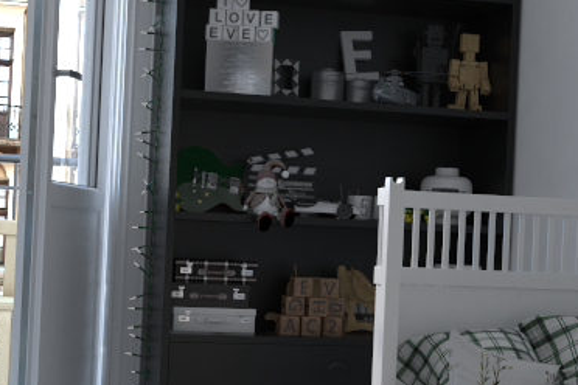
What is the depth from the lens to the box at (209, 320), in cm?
360.5
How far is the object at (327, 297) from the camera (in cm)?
373.5
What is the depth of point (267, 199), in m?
3.398
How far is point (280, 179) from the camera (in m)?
3.710
